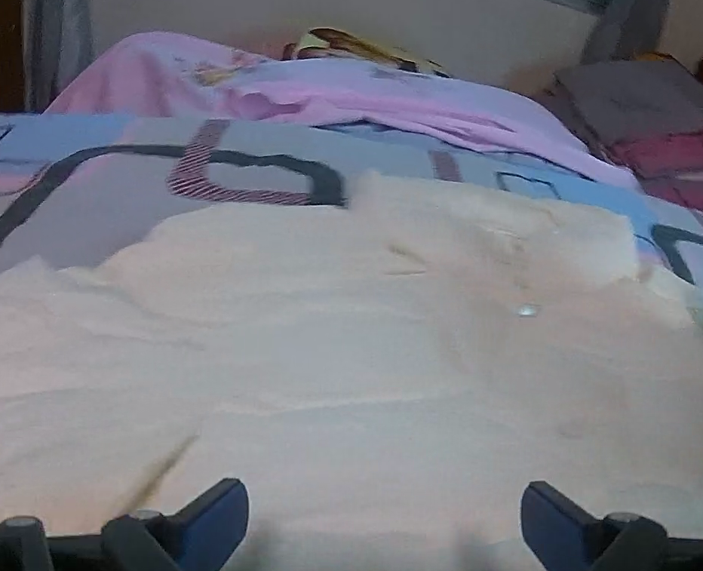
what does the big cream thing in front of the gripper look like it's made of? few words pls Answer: soft, wrinkled fabric
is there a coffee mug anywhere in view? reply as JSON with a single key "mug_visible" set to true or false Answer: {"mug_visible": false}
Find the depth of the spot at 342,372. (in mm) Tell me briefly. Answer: Looks like 274 mm.
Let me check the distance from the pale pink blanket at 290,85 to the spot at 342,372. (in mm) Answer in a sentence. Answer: I get 509 mm.
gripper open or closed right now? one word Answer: open
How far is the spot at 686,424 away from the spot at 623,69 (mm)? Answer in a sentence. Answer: It's about 1565 mm.
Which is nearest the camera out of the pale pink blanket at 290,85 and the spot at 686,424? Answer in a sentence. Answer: The spot at 686,424 is the nearer one.
